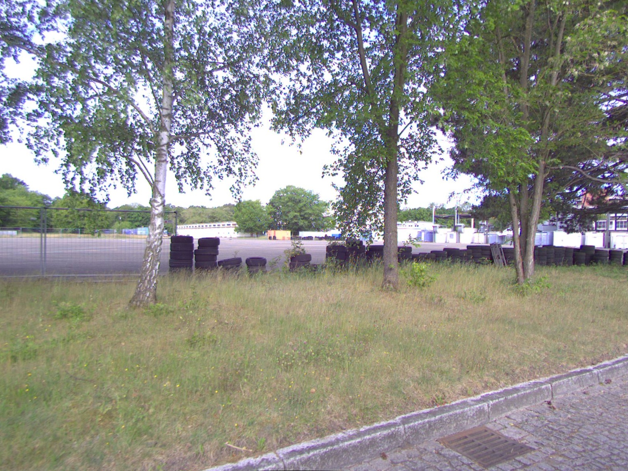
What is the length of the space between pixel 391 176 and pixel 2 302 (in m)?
7.27

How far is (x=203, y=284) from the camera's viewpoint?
325 inches

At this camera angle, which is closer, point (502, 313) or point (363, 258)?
point (502, 313)

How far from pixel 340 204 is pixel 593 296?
682cm

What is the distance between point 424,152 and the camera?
29.9 feet

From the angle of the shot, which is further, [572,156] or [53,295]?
[572,156]

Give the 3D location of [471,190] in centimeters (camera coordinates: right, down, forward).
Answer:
(420, -116, 1053)

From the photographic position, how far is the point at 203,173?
830 cm

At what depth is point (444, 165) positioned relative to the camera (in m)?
10.6

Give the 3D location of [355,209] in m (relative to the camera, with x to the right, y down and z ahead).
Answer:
(1.23, -0.76, 11.61)

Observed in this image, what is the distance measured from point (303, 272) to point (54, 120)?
21.9 ft

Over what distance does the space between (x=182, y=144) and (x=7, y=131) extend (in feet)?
10.8

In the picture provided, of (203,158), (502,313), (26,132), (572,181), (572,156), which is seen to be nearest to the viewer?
(502,313)

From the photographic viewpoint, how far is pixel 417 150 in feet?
28.7

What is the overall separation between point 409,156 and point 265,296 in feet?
14.4

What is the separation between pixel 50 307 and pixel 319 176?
5487mm

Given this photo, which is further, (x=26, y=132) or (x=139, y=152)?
(x=26, y=132)

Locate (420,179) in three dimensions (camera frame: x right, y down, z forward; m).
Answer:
(2.64, -1.34, 9.69)

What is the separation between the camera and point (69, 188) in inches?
259

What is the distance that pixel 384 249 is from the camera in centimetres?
812

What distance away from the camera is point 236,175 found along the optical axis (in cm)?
866

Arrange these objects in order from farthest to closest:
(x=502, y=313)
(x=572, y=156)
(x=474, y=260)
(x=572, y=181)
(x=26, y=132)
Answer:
1. (x=572, y=181)
2. (x=474, y=260)
3. (x=572, y=156)
4. (x=26, y=132)
5. (x=502, y=313)

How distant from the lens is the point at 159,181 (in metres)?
6.30
